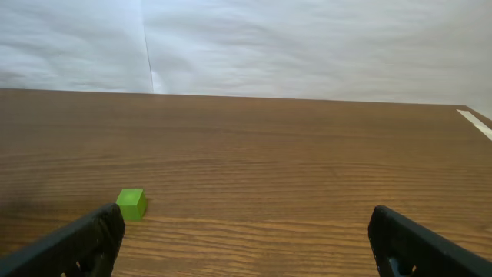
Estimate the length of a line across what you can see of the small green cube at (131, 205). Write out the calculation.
Actual span ≈ 3.6 cm
Opposite edges: (131, 189), (131, 219)
Apparent span = 219 - 189 = 30 px
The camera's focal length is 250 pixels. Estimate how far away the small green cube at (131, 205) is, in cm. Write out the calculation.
Depth = focal length × actual span / apparent span = 250 × 3.6 / 30 = 30.0 cm
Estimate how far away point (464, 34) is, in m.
0.541
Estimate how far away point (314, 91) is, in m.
0.624
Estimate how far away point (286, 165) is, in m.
0.407
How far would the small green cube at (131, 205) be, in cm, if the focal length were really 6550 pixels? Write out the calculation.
Depth = focal length × actual span / apparent span = 6550 × 3.6 / 30 = 786.0 cm
